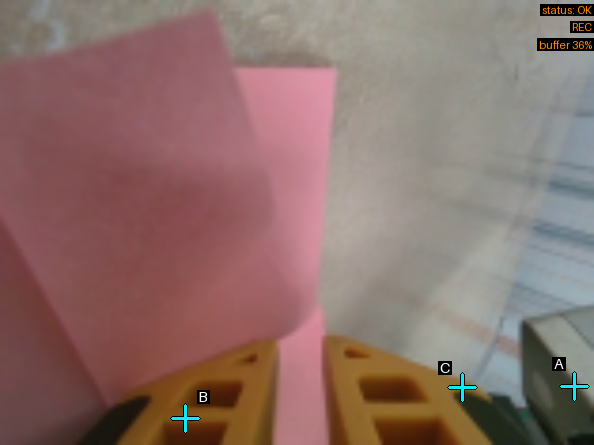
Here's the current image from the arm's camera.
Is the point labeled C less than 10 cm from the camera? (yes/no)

yes

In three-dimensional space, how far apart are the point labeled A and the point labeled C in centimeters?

4.6

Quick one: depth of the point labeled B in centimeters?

5.9

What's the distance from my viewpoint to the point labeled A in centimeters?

8.8

